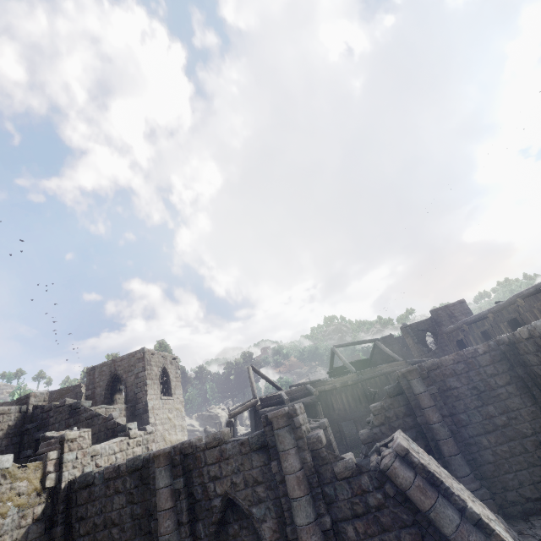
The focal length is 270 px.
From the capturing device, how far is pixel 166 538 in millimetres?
8648

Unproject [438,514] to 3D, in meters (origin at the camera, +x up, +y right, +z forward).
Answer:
(-6.39, 4.40, 7.09)

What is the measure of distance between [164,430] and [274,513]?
18.7m

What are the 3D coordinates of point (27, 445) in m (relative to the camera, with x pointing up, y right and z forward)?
(-11.23, -15.64, 17.41)

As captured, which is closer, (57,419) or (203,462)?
(203,462)

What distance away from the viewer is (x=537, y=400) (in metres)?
11.3

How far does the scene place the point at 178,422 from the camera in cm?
2592

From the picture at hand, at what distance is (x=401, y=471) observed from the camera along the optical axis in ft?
25.2

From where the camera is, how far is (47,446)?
1115 centimetres

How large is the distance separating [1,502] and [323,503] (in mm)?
10774

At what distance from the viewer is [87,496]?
1045 cm

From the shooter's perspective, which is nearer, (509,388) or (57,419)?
(509,388)

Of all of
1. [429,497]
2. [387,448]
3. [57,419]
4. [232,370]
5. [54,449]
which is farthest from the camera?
[232,370]

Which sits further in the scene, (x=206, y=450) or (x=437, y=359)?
(x=437, y=359)

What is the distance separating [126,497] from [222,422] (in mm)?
35192

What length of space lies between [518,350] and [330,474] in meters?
9.72

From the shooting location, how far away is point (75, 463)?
11.4m

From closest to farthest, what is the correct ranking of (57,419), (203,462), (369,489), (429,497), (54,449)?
(429,497) → (369,489) → (203,462) → (54,449) → (57,419)

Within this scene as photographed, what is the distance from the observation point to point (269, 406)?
22.3 metres

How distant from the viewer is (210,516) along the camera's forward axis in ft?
29.5

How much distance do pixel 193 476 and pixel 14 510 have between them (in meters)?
6.21

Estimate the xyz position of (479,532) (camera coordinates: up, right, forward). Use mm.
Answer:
(-6661, 5326, 6887)

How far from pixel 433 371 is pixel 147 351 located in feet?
75.3
